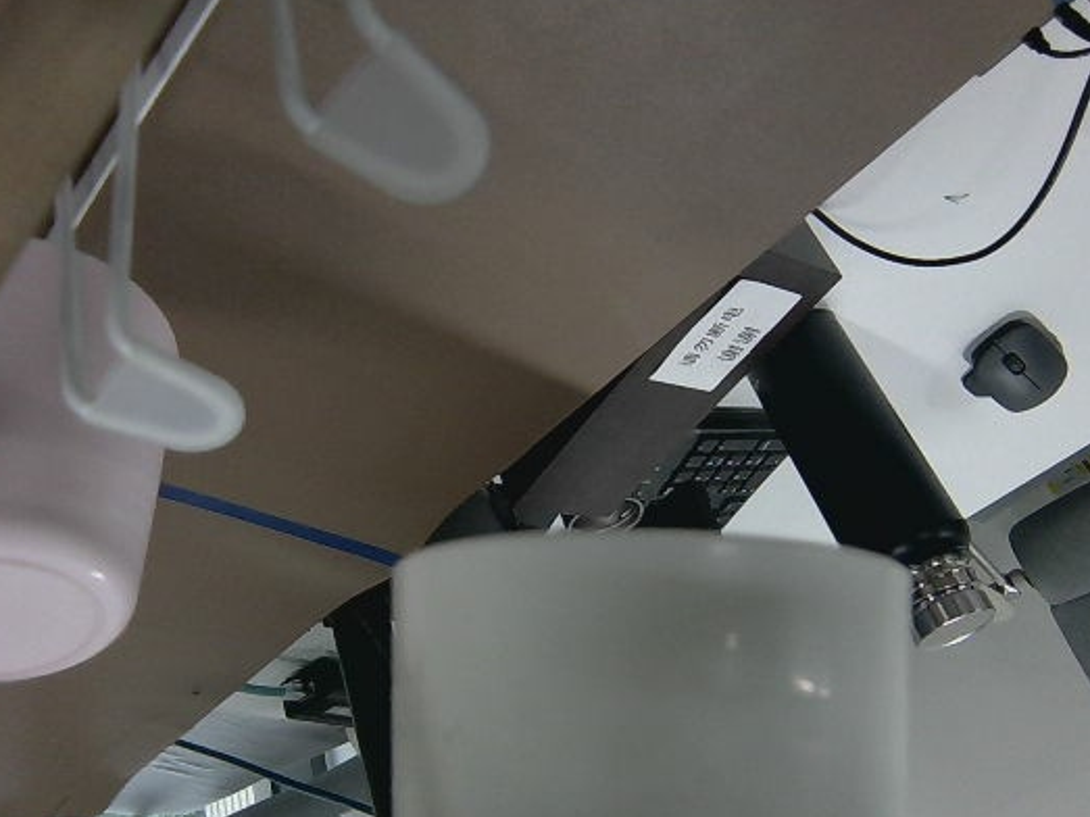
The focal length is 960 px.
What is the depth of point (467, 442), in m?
0.473
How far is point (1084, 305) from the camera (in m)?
0.744
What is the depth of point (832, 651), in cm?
11.8
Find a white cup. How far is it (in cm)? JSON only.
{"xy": [651, 724], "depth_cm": 11.0}
